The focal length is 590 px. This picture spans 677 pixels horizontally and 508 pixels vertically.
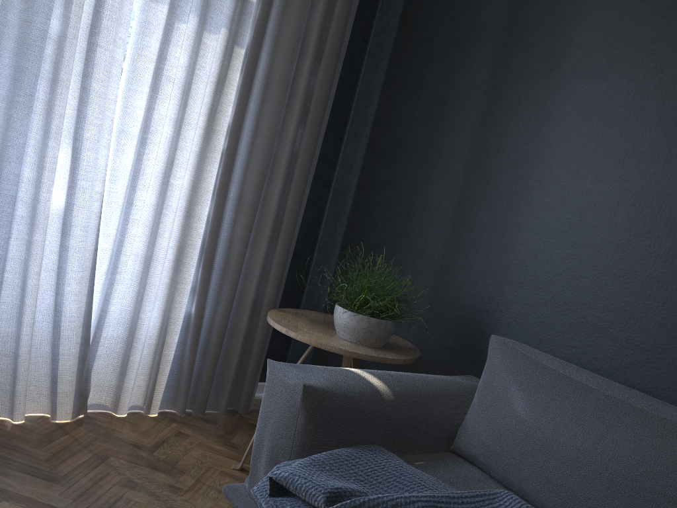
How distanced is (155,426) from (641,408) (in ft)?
5.93

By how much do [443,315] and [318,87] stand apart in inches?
45.5

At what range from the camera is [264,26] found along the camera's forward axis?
7.90 ft

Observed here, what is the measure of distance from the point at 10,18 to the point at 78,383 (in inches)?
51.9

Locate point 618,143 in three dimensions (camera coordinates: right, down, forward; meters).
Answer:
(0.90, -0.39, 1.89)

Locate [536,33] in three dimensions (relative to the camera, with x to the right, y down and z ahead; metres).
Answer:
(0.74, -0.86, 2.20)

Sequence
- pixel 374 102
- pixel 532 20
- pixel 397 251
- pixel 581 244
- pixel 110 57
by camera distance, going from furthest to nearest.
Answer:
pixel 374 102
pixel 397 251
pixel 532 20
pixel 110 57
pixel 581 244

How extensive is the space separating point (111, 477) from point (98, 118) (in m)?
1.24

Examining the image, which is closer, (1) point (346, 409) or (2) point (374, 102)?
(1) point (346, 409)

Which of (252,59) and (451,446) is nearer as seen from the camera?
(451,446)

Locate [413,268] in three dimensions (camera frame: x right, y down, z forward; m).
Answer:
(0.32, 0.02, 2.51)

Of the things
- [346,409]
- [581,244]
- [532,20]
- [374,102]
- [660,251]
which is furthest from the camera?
[374,102]

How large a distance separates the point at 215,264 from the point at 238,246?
13cm

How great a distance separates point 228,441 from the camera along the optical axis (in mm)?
2449

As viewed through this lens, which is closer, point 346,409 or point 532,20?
point 346,409

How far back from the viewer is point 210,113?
240 cm

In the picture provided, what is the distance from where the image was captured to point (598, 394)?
4.97ft

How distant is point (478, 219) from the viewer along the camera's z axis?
7.48 feet

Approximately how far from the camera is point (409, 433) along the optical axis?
1.71 m

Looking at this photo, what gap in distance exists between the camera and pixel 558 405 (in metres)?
1.53

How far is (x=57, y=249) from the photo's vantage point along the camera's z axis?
84.8 inches

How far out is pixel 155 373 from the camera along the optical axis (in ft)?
8.12

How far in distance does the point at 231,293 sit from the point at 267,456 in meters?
1.14
